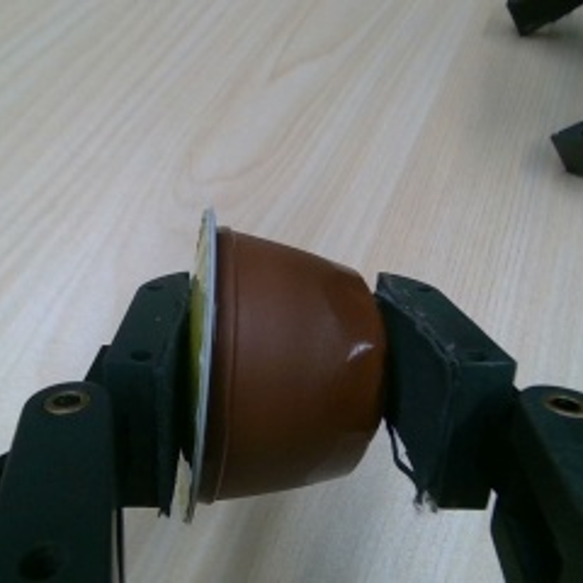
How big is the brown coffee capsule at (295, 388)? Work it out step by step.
Actual size ≈ 4.1 cm
Edge pixels: (288, 485), (306, 253)
Size in the image = sqrt((306 - 288)^2 + (485 - 253)^2) = 233 px
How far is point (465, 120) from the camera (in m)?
0.232
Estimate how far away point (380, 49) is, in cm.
25.7
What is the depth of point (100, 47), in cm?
25.0
